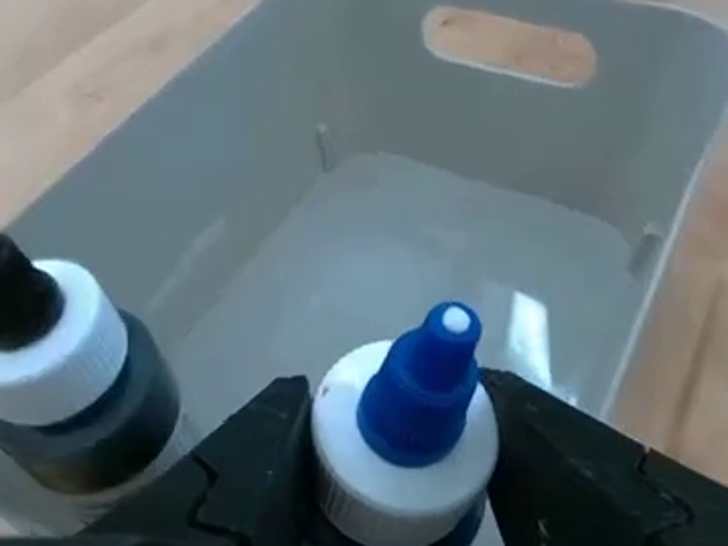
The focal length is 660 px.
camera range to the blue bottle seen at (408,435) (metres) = 0.083
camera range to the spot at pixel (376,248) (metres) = 0.229
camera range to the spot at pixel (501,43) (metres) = 0.293
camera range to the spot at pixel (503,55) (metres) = 0.287
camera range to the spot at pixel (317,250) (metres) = 0.231
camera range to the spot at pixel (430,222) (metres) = 0.234
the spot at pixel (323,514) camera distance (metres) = 0.092
